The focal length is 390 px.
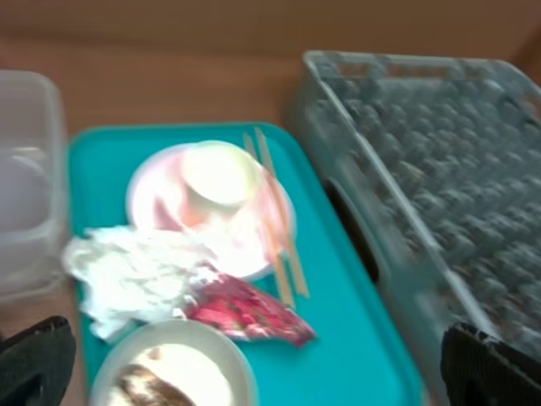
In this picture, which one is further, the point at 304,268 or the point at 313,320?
the point at 304,268

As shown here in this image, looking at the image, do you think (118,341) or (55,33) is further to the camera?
(55,33)

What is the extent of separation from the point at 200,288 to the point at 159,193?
0.461 feet

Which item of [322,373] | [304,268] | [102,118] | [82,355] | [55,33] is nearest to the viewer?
[82,355]

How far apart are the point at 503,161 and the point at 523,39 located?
44.7cm

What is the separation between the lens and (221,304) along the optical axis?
353mm

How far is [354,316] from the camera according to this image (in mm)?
435

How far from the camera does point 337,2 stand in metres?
0.659

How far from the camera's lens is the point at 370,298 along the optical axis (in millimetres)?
443

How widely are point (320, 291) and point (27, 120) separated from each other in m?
0.364

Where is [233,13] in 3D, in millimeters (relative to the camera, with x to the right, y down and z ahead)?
(-59, -301, 610)

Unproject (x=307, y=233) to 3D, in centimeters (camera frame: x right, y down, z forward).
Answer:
(4.5, 3.8, 48.3)

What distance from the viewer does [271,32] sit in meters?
0.663

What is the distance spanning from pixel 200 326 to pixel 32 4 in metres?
0.484

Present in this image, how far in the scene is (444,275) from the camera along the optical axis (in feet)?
1.258

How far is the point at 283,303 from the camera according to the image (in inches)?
14.60

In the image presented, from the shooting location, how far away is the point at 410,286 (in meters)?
0.419

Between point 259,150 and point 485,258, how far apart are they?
1.096 feet

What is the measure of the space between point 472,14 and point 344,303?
2.269 ft

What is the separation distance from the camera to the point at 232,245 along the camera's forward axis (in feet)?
1.301

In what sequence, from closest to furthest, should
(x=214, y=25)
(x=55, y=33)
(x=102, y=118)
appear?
(x=102, y=118) < (x=55, y=33) < (x=214, y=25)

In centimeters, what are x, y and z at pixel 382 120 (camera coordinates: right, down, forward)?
(18.5, -13.6, 64.7)
